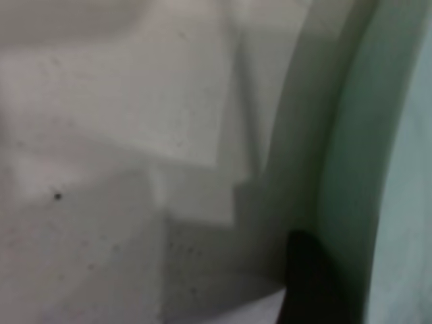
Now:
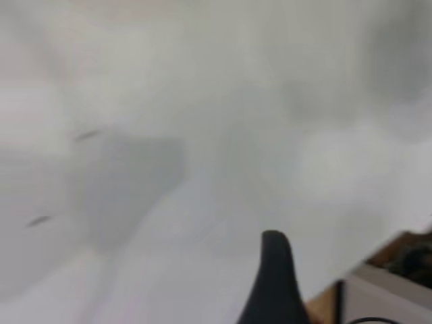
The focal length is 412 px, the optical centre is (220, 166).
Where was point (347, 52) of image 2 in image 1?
out of view
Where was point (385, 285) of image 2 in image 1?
out of view
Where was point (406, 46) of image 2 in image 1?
out of view
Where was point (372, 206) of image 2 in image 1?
out of view
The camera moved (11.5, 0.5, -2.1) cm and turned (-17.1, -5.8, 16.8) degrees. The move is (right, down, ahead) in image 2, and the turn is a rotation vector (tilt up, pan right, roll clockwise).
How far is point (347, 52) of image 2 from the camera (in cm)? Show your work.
Same point in image 1: out of view, so can't triangulate
Depth: about 28.2 cm
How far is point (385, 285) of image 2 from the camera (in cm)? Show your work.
Same point in image 1: out of view, so can't triangulate
Depth: about 143.4 cm
